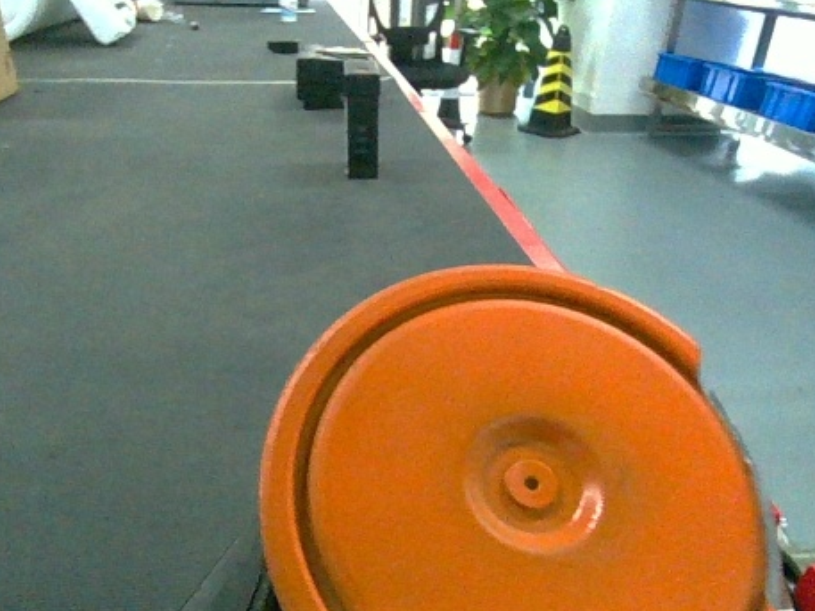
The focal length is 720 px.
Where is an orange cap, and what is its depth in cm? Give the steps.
Position in the image: (512, 513)
Edge pixels: (276, 590), (749, 472)
Span in pixels = √((749 − 276)² + (590 − 472)²) = 487 px
Real span ≈ 4.5 cm
Distance from the camera = focal length × real span / span in pixels = 720 × 4.5 / 487 = 6.7 cm
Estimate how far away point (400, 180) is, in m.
0.946
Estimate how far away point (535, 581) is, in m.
0.065
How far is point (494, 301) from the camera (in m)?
0.068
